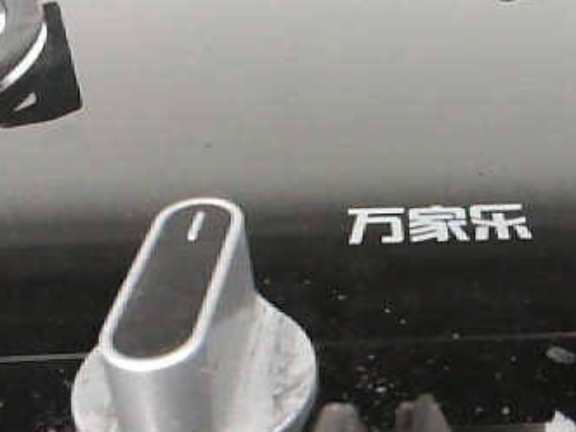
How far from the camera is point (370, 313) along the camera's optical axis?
199 mm

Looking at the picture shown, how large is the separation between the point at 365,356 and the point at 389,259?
37mm

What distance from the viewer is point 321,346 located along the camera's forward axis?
190 millimetres

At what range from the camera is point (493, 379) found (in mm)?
176

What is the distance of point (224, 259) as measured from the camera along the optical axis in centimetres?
14.7

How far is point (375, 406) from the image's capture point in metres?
0.173

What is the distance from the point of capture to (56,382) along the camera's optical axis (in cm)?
19.0

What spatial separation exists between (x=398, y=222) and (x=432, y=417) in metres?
0.127

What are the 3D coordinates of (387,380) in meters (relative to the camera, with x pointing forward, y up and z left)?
(0.179, -0.035, -0.021)

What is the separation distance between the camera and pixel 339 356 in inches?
7.36

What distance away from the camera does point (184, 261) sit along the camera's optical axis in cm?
14.9

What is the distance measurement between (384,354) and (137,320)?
0.221 feet

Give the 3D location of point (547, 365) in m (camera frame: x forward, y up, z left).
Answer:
(0.178, -0.032, -0.055)

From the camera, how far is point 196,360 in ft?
0.432

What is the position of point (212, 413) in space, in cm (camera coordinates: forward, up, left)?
(13.8, -3.2, 1.2)
